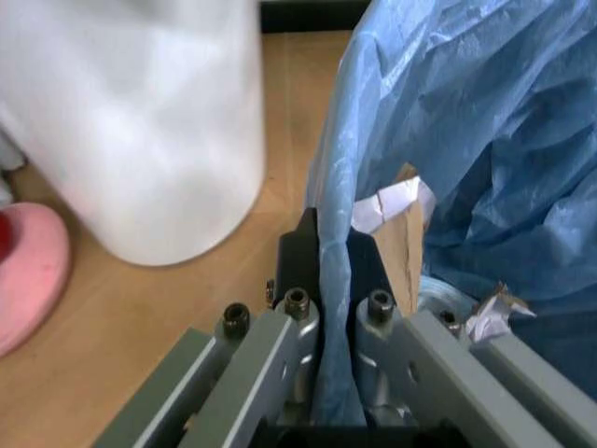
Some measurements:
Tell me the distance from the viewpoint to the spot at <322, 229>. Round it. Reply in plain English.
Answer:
The camera depth at the spot at <322, 229> is 11 cm.
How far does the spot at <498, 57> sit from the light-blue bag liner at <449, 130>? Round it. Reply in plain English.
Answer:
The distance of the light-blue bag liner at <449, 130> from the spot at <498, 57> is about 4 cm.
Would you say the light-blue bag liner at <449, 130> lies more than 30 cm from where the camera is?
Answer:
no
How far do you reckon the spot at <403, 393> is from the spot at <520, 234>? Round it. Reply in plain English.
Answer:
The actual distance between the spot at <403, 393> and the spot at <520, 234> is close to 18 cm.
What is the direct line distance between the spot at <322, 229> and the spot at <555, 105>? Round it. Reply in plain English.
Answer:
The 3D distance between the spot at <322, 229> and the spot at <555, 105> comes to 16 cm.
